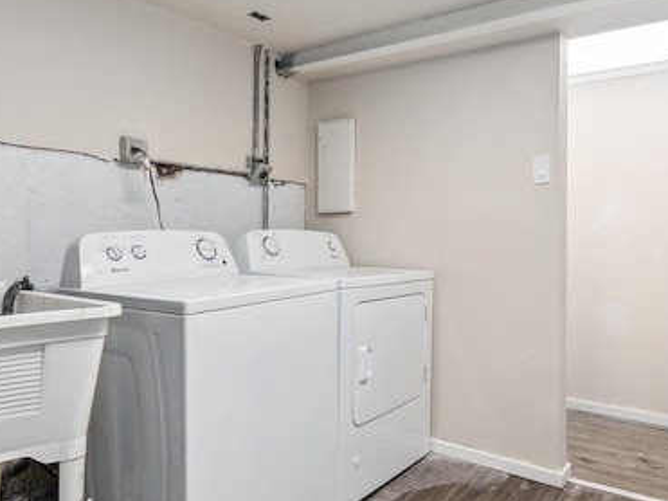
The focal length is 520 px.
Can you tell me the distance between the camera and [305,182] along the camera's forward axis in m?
3.07

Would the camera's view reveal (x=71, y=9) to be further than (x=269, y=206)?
No

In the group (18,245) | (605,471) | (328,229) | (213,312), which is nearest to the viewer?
(213,312)

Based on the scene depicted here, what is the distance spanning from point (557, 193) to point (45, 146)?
2026mm

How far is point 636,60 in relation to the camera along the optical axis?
2.69 m

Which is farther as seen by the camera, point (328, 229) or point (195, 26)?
point (328, 229)

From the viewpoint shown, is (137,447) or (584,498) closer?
(137,447)

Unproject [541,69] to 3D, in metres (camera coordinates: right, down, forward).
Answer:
(0.94, -0.81, 2.23)

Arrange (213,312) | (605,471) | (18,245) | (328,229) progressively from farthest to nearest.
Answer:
1. (328,229)
2. (605,471)
3. (18,245)
4. (213,312)

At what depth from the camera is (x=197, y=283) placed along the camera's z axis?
1930 mm

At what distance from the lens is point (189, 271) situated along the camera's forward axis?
214cm

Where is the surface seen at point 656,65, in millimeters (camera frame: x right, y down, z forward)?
(1863, -1065, 2784)

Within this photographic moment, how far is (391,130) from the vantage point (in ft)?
8.98

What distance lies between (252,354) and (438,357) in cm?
125

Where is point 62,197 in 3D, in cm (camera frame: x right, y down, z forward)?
(-99, -20, 205)

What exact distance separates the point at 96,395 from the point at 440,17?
2.01 m

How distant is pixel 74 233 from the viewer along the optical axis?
6.88ft

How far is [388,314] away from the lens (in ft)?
7.27

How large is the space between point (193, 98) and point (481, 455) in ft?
7.07

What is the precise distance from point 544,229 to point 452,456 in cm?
121

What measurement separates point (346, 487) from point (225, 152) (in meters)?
1.62

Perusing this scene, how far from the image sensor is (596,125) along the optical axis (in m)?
3.05

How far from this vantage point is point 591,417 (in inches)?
120
